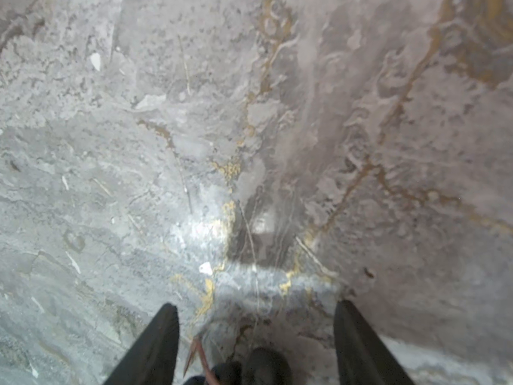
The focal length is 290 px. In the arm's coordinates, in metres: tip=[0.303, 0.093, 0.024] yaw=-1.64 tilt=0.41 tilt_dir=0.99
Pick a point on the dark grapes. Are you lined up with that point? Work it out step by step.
Dark grapes: pixel (265, 368)
Where the gripper would land: (274, 287)
Gap right in the image ~ 0.003 m
Gap up in the image ~ -0.017 m
Image right, in the arm's axes = (cos(yaw), sin(yaw)) = (cos(-1.64), sin(-1.64)) = (-0.069, -0.998)
Image up, in the arm's axes = (-sin(yaw), cos(yaw)) = (0.998, -0.069)
Move = gap right * image right + gap up * image up = 0.003 * (-0.069, -0.998) + (-0.017) * (0.998, -0.069) = (-0.017, -0.002) m
Goal = tip + move = (0.303, 0.093) + (-0.017, -0.002) = (0.286, 0.091) m
Distance to move = sqrt((-0.017)**2 + (-0.002)**2) = 0.017 m
Lined up (within 0.02 m)? 0.017 < 0.02, so yes
